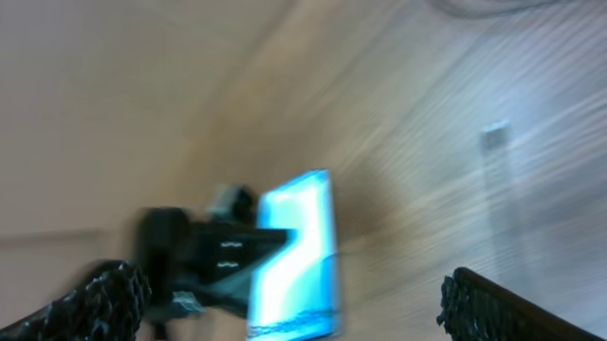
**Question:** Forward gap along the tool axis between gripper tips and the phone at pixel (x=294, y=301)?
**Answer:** Close to 10.9cm.

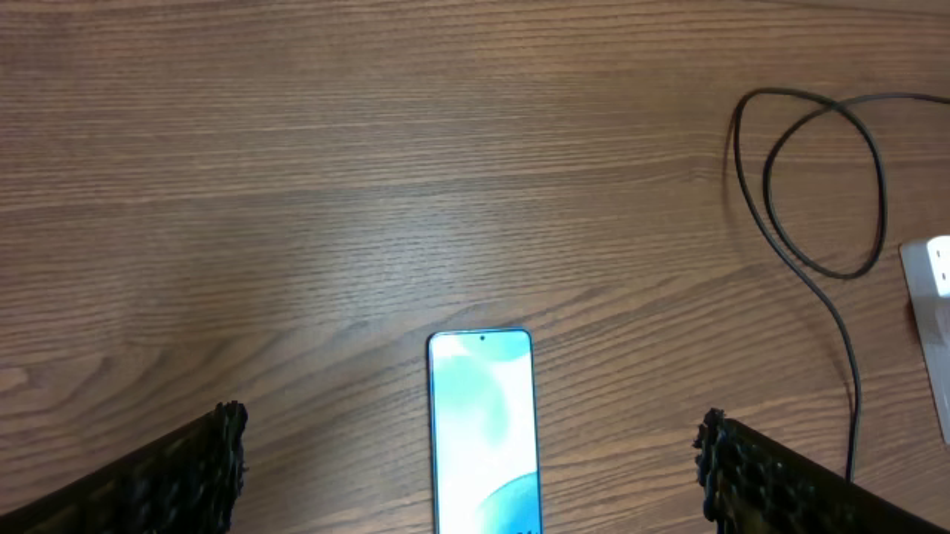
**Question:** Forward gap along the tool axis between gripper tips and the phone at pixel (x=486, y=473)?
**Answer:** Close to 16.2cm.

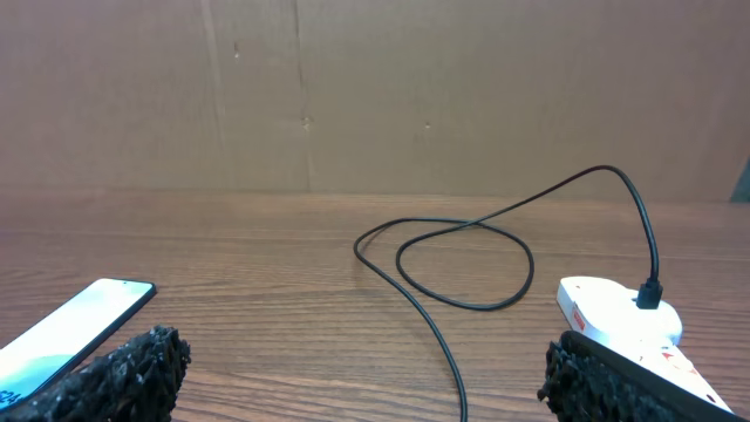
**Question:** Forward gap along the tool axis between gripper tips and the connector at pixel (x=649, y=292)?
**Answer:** Close to 15.7cm.

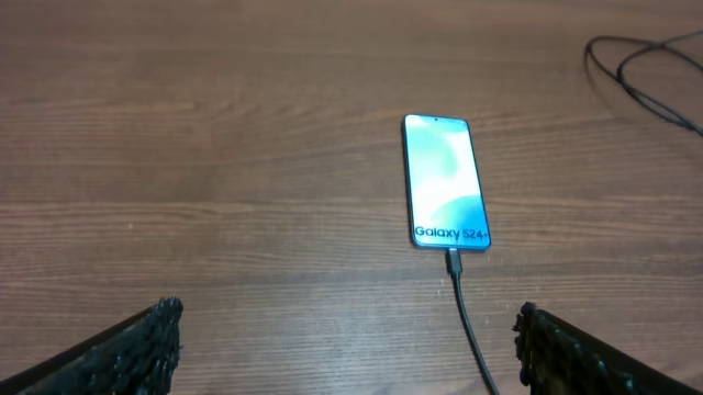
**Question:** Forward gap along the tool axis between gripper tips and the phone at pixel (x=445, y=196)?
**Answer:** Close to 24.6cm.

